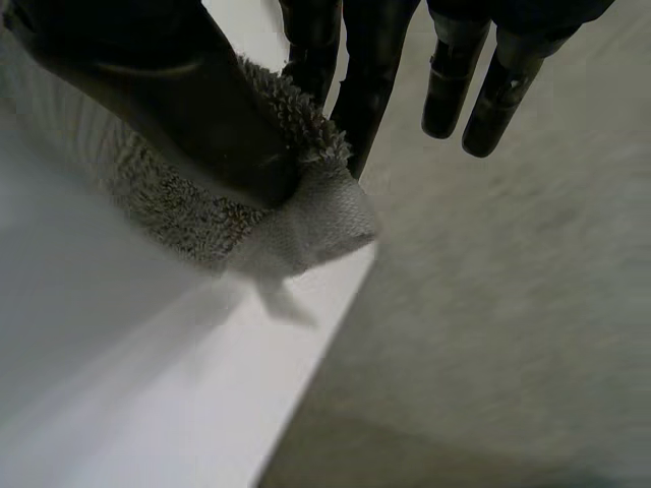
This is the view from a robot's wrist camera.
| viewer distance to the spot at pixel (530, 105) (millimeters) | 543 |
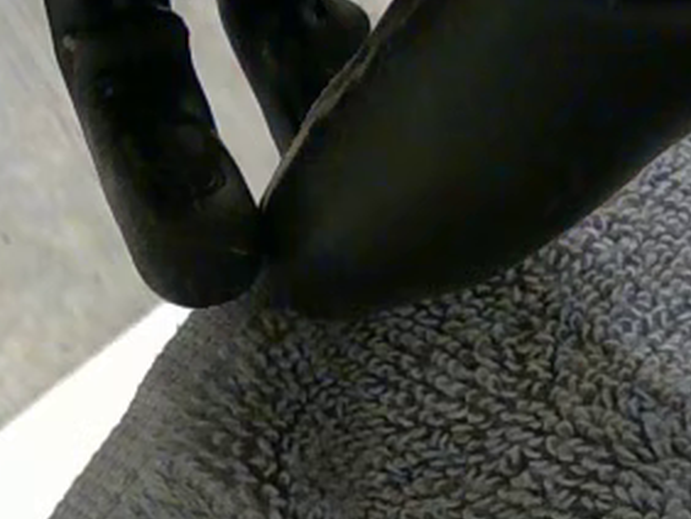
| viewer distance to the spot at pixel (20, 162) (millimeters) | 553 |
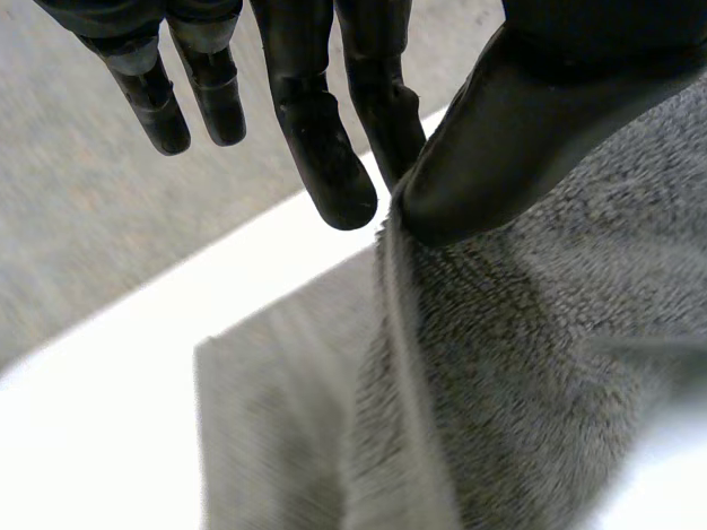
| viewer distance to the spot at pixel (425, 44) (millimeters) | 772 |
